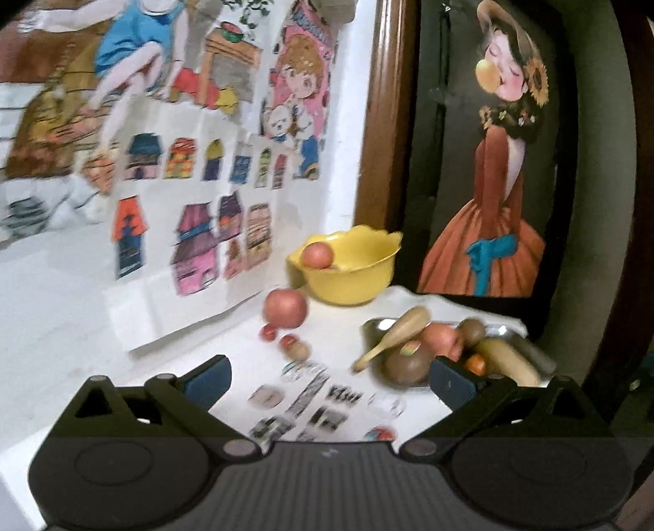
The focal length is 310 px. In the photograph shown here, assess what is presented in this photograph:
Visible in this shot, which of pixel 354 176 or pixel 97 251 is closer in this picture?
pixel 97 251

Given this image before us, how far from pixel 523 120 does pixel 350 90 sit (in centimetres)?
74.8

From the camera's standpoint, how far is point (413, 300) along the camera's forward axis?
674 millimetres

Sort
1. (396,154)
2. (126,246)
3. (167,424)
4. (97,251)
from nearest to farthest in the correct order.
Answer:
(167,424), (97,251), (126,246), (396,154)

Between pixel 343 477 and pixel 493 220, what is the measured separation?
3.778 feet

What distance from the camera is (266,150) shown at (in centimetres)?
46.3

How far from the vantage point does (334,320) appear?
1.748ft

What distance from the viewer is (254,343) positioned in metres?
0.418

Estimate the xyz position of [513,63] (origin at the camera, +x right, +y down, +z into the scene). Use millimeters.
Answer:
(724, -809, 855)

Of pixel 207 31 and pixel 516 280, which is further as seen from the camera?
pixel 516 280

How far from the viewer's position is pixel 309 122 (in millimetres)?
584

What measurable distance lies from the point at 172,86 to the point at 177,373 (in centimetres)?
32.7

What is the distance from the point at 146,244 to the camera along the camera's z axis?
0.958 feet

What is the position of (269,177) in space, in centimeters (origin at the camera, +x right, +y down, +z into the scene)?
(-9.5, -14.8, 49.5)

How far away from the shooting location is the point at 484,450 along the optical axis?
0.050 meters

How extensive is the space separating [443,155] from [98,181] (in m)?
0.949

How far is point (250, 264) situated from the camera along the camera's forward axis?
1.573ft

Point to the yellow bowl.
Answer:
[349,269]

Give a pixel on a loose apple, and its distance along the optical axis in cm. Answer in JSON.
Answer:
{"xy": [285, 307], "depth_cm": 46.3}
